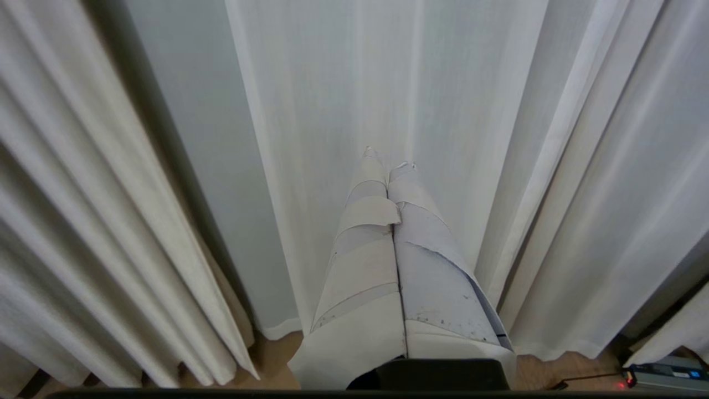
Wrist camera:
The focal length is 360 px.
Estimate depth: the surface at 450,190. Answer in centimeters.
68.8cm
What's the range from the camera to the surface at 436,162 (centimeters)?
64.9cm
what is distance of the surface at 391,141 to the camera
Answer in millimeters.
628mm
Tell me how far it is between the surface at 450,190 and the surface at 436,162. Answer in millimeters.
73mm
